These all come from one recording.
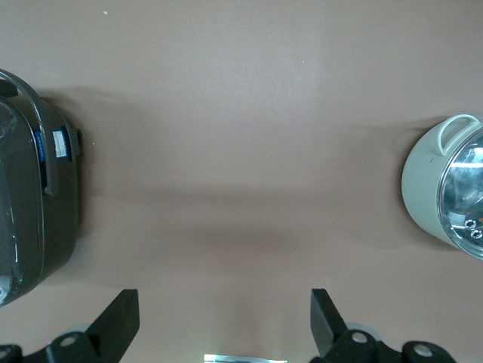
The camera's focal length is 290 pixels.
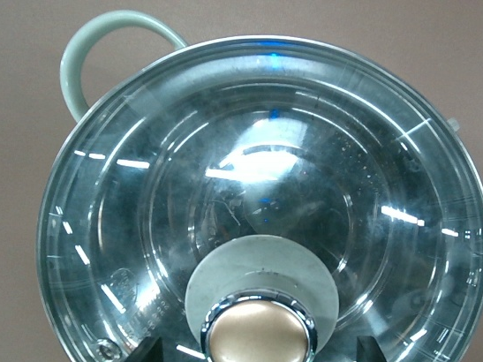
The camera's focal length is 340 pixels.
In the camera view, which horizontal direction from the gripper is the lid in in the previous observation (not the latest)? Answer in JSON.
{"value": "left"}
